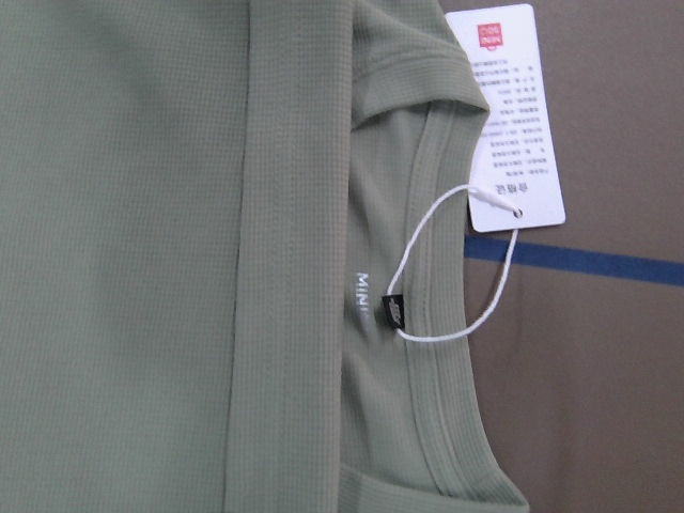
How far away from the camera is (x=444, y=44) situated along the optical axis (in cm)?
20.7

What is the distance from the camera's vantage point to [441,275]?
0.20m

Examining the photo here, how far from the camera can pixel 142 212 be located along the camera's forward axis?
0.671ft

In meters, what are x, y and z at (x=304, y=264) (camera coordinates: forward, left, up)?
(0.197, 0.016, -0.004)

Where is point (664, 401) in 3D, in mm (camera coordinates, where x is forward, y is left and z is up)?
(203, -133, -61)

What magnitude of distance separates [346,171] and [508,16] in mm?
104

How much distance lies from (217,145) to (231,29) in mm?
51

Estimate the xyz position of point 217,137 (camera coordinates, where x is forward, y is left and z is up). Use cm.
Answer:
(20.6, 5.3, 4.9)

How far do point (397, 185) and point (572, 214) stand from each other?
76 millimetres

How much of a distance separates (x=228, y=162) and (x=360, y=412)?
11.5 centimetres

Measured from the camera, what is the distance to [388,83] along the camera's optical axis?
206mm

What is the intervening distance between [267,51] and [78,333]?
0.14m

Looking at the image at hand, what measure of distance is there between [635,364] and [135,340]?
0.675ft

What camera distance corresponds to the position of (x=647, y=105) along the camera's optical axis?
8.48 inches

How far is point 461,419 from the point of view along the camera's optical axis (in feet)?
0.65

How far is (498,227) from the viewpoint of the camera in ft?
0.68

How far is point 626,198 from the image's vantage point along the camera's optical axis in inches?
8.32

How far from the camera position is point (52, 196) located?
20.5cm
